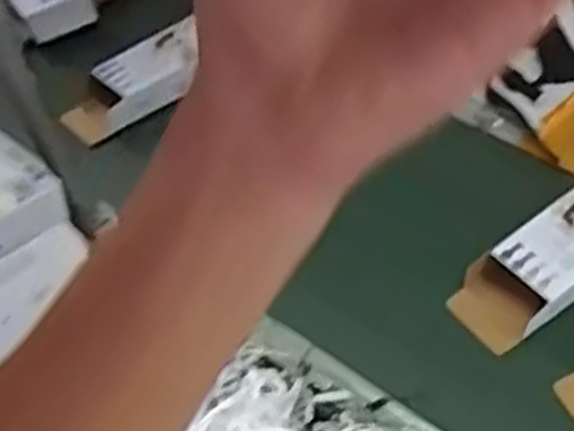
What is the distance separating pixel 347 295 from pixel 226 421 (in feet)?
0.806

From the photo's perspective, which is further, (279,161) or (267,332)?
(267,332)

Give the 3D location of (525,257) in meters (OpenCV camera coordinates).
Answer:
(0.263, 0.046, 0.874)

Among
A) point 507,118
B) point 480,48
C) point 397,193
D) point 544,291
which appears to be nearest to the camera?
point 480,48

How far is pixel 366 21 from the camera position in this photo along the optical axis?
21.2 cm

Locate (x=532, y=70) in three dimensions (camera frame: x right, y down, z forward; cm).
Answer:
(34.3, -20.3, 110.4)

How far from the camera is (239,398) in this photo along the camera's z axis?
2.576 feet

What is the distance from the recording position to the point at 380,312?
0.932m

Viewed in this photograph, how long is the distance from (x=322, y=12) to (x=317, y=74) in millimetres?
16

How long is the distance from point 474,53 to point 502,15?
0.48 inches

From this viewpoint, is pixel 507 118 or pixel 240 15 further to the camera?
pixel 507 118

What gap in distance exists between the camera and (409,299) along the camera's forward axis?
0.928 m

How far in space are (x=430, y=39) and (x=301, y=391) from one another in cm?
66.4

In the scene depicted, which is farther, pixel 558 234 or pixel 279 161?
pixel 558 234

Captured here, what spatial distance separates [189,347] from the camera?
0.255 meters

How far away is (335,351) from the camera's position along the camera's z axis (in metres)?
0.906

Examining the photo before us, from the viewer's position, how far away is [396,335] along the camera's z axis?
2.995 ft

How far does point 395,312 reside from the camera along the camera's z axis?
0.927 m

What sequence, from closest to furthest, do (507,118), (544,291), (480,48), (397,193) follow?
(480,48)
(544,291)
(397,193)
(507,118)

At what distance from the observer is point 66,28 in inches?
54.34

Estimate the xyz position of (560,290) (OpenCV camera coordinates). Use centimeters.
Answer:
(29.4, 8.1, 84.7)

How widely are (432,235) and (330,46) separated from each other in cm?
75.1

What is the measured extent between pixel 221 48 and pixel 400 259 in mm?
746
